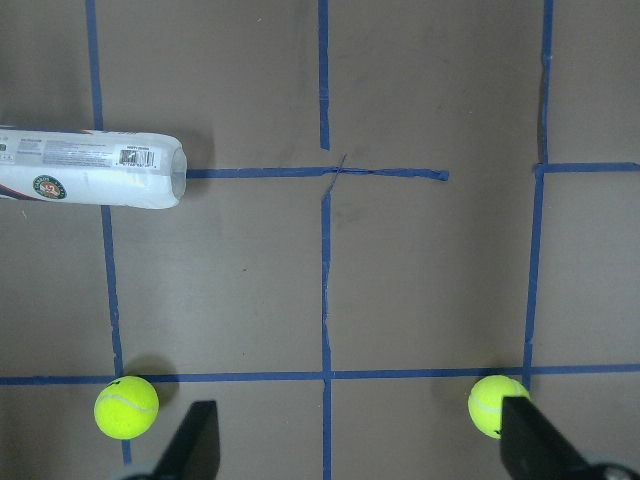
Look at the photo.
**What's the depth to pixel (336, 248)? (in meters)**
0.530 m

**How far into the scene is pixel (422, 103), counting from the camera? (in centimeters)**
50.5 cm

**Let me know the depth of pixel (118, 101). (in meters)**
0.500 m

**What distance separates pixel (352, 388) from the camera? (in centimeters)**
55.9 cm

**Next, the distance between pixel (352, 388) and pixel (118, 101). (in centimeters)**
42.0 cm

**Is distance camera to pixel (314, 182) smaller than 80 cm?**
yes

